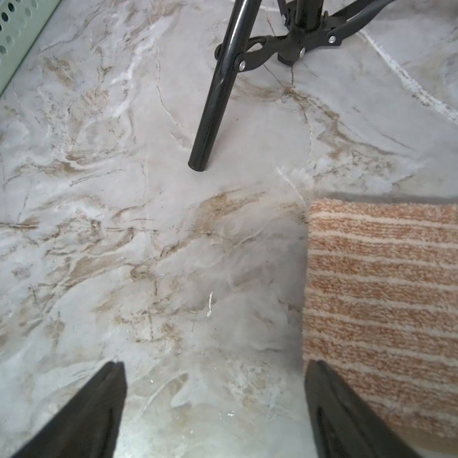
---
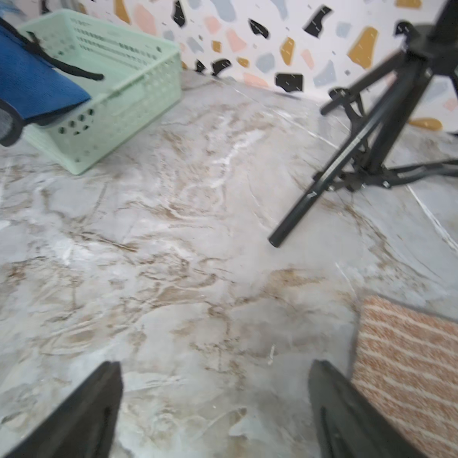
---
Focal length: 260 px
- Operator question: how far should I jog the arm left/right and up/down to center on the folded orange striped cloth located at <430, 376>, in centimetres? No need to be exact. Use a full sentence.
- The horizontal and vertical correction to target the folded orange striped cloth located at <430, 376> is 17 centimetres to the right and 10 centimetres down.
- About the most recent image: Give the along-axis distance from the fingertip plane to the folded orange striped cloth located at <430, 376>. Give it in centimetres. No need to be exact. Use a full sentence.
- Moving straight along its axis, the tool tip reaches the level of the folded orange striped cloth located at <430, 376> after 7 centimetres.
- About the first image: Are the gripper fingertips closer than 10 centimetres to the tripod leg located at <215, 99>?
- no
